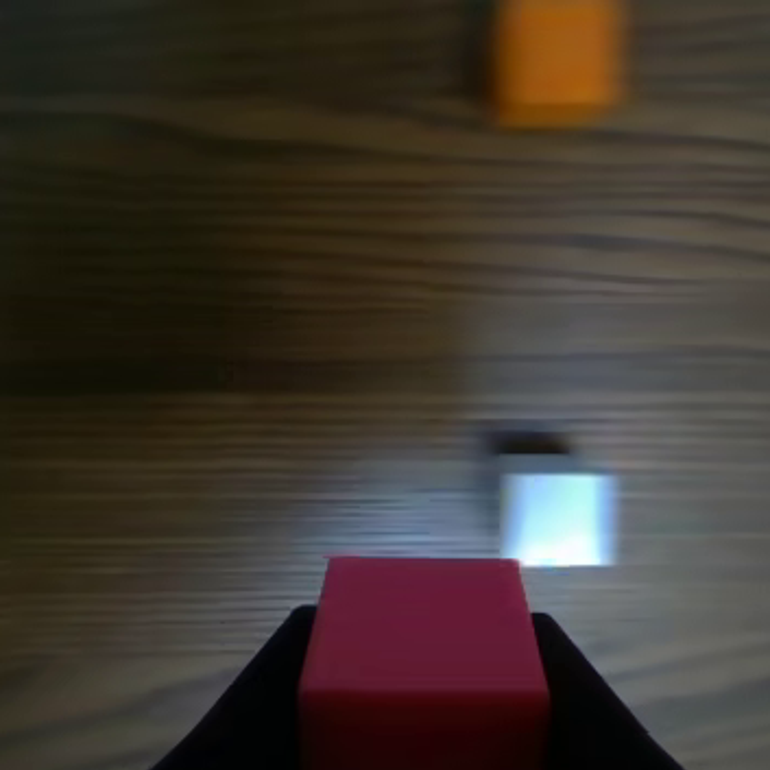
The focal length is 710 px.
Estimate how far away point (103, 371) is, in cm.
20.4
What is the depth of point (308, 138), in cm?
20.1
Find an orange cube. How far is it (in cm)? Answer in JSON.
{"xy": [557, 99], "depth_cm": 17.9}
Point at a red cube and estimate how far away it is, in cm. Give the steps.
Location: (422, 686)
Edges: (304, 671), (542, 671)
Size in pixels = 542 − 304 = 238 px
Real size ≈ 2.5 cm
Depth = focal length × real size ÷ size in pixels = 710 × 2.5 ÷ 238 = 7.5 cm
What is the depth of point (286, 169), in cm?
20.1
